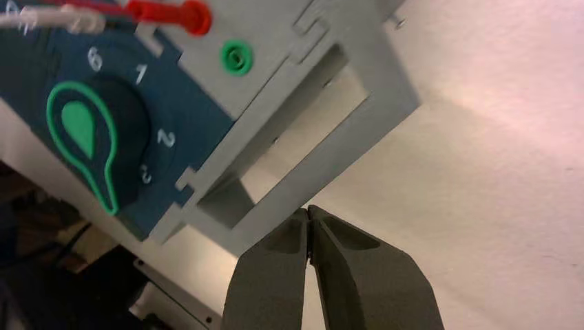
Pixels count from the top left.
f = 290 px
what depth is pixel 485,109 at
Answer:
175 mm
What distance separates pixel 263,49 from the camera?
Answer:
122 mm
the camera and pixel 311,142 more than 100 mm apart? Yes or no?
Answer:
yes
What's the camera depth reading for pixel 482,33?
Answer:
164 mm
I'd like the distance from the camera to pixel 434,39.
Answer:
172 mm
Which is closer to where the photo was taken from, pixel 315,16 or pixel 501,157?
Answer:
pixel 315,16
For the log: distance between pixel 434,39 and pixel 501,157?
Answer:
83 mm
